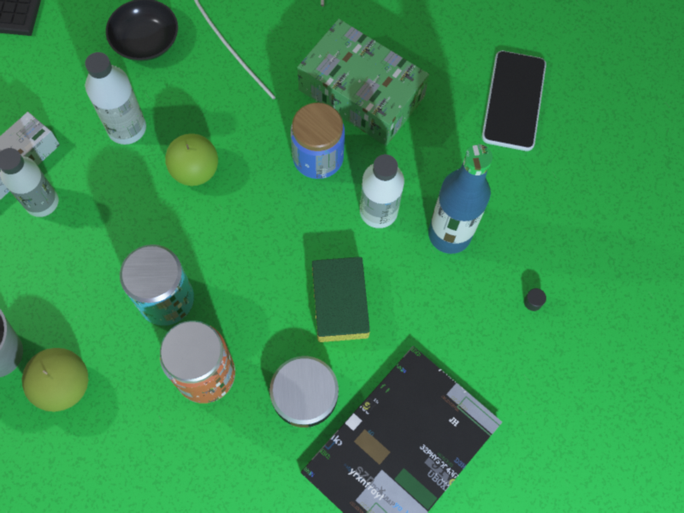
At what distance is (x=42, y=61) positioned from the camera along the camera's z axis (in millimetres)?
1235

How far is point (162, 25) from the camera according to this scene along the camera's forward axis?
125.3 centimetres

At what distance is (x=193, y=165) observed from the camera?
111.8 cm

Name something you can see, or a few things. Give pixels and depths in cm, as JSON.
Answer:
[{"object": "sponge", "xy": [340, 299], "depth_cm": 108.5}, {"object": "book", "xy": [402, 442], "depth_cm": 104.3}]

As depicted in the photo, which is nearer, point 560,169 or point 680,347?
point 680,347

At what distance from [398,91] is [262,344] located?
1.280 feet

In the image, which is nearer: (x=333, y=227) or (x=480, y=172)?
(x=480, y=172)

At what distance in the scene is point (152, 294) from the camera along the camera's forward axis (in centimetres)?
100.2

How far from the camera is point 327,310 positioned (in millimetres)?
1080

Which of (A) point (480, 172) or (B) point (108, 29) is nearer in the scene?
(A) point (480, 172)

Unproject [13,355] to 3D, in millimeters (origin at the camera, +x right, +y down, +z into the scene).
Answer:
(-406, 122, 1043)

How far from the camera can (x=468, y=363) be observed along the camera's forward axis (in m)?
1.093

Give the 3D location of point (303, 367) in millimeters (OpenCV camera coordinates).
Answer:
(-47, 138, 1052)

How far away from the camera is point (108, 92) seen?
1.075 m

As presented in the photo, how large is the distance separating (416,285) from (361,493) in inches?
11.03

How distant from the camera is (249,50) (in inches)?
49.17

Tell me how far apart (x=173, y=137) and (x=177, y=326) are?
0.339 metres

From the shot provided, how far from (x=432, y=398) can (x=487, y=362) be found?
9.1 cm
